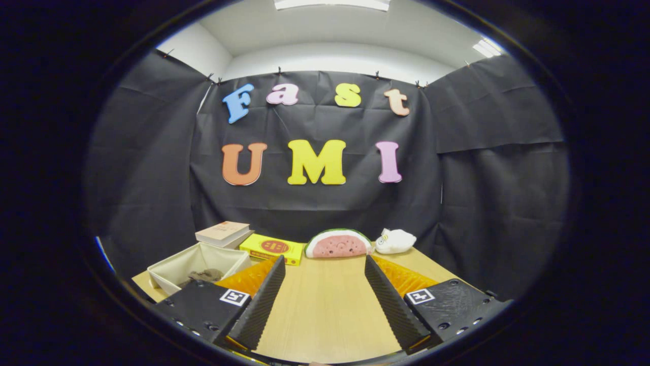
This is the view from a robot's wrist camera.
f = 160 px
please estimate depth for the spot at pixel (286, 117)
100.2cm.

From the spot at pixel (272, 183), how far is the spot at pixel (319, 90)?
84.4cm.

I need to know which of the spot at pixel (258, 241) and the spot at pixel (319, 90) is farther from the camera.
The spot at pixel (319, 90).

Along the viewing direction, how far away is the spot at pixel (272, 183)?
98.7cm.

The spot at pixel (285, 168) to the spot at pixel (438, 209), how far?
113.5cm.

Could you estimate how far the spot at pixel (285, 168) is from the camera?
99.7cm.

